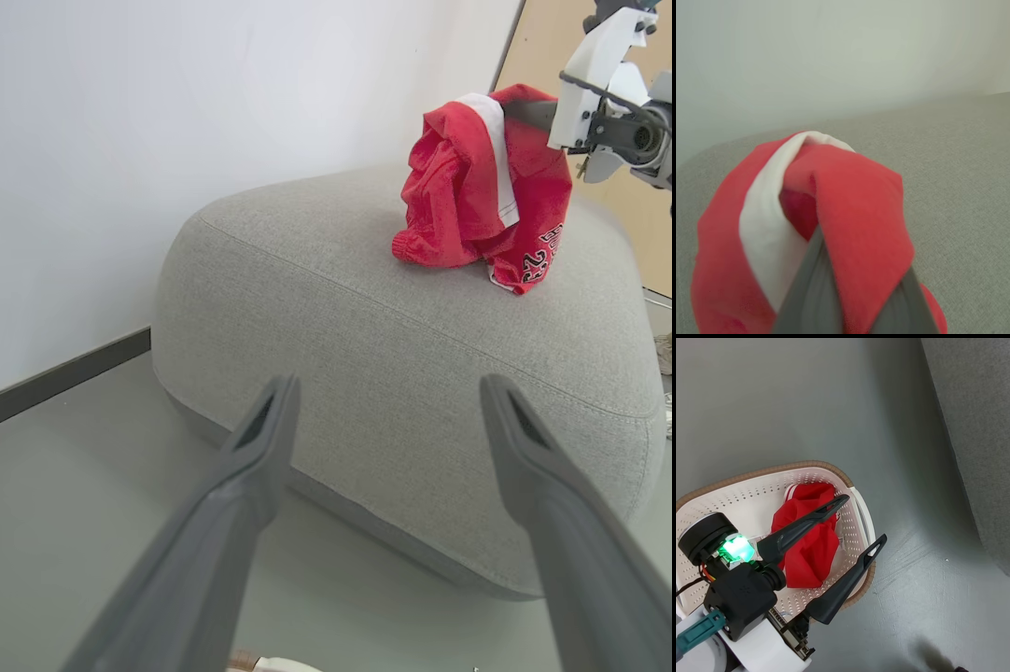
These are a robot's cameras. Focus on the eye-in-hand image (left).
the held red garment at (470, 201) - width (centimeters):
15.4
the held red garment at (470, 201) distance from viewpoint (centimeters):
40.7
